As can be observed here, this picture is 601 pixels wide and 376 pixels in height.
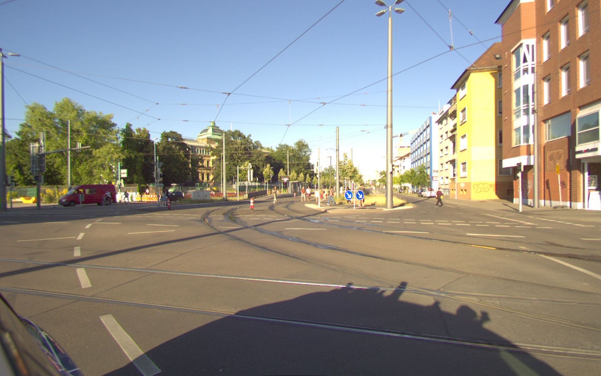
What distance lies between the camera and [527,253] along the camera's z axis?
6.70m

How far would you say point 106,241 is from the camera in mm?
9656

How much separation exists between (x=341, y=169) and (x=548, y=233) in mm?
33831

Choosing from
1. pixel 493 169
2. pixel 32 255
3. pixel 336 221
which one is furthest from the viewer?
pixel 493 169

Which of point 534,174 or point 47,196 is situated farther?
point 47,196

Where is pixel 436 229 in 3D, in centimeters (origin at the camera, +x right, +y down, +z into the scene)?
(490, 145, 1091)

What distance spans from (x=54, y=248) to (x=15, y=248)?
112 cm

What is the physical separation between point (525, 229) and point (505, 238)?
2771 millimetres

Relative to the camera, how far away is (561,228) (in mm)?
11332

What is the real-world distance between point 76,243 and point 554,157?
29.1m

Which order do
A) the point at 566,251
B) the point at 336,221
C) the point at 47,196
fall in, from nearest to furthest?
the point at 566,251, the point at 336,221, the point at 47,196

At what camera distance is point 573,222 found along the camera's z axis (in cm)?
1346

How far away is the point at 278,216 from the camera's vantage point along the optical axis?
1729 cm

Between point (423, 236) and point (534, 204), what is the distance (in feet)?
73.4

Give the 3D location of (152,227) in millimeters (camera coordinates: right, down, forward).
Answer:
(-5931, 1618, 12954)

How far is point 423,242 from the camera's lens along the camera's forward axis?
27.1ft

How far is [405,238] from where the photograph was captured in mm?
9073

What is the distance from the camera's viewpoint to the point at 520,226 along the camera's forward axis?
39.7ft

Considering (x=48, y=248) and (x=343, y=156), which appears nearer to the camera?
(x=48, y=248)

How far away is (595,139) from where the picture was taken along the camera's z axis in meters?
18.0

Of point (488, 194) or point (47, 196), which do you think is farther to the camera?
point (47, 196)

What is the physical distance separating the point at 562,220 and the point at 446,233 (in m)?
9.27

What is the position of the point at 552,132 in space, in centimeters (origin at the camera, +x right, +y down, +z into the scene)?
(1991, -410, 2424)
